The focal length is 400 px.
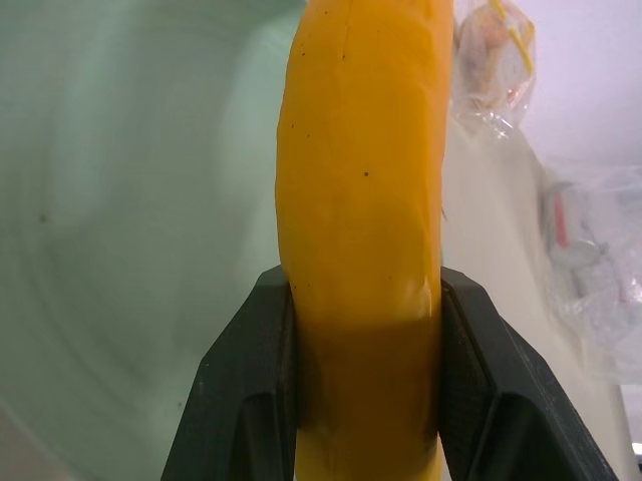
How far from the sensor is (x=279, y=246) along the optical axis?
75 mm

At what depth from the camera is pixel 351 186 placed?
0.226 feet

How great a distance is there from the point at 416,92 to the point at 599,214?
49.4 cm

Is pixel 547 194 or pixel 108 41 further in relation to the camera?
pixel 547 194

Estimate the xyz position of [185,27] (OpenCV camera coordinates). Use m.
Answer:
(-0.051, -0.081, 0.147)

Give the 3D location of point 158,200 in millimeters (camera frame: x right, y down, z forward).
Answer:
(-50, -13, 122)

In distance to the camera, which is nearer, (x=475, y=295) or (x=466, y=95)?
(x=475, y=295)

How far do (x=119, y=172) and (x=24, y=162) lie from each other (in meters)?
0.02

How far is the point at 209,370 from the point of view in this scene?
0.06 metres

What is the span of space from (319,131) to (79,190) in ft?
0.24

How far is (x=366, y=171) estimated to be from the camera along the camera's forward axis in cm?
6.9

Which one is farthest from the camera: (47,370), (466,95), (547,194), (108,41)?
(547,194)

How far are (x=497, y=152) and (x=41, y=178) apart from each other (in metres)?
0.46

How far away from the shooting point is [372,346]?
6.9 centimetres

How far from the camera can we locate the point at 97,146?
11.2cm

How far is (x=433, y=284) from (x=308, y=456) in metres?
0.04

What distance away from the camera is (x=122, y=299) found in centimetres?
10.8

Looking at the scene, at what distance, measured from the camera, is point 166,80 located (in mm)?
135

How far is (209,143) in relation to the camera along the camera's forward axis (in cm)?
14.3

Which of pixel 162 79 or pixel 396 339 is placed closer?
pixel 396 339

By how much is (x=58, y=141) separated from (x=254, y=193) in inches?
2.60

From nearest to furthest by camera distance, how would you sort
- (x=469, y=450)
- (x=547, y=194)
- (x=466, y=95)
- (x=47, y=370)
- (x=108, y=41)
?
1. (x=469, y=450)
2. (x=47, y=370)
3. (x=108, y=41)
4. (x=466, y=95)
5. (x=547, y=194)

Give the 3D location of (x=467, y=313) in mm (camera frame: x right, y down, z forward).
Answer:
(25, 12, 67)
